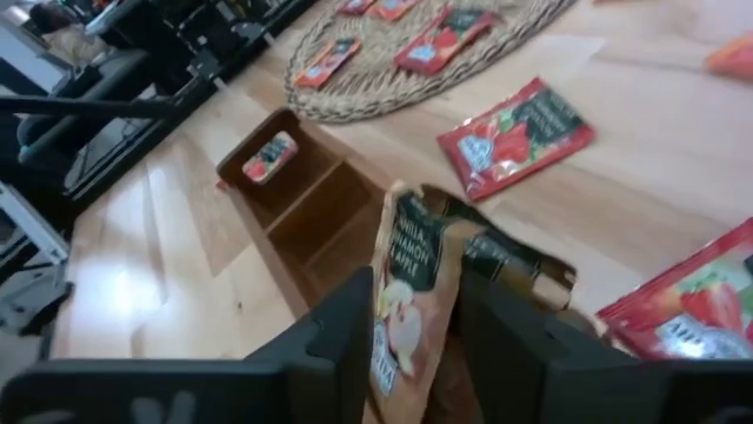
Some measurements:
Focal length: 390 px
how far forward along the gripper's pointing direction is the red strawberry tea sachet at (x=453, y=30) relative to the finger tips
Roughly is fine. 26cm.
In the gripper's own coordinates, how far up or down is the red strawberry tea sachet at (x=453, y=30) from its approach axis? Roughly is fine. Up 9cm.
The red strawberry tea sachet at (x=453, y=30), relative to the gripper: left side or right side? Right.
